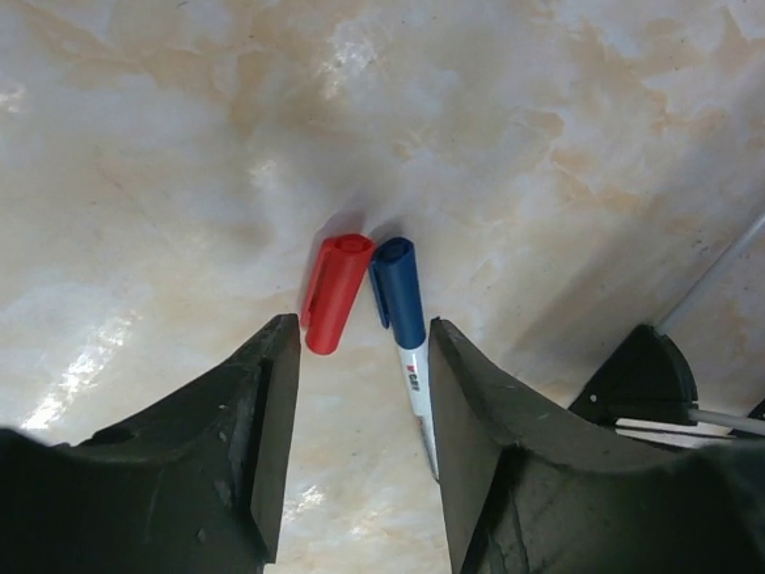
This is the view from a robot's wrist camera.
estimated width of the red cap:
14 mm.
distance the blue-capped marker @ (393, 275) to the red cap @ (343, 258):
17 mm.
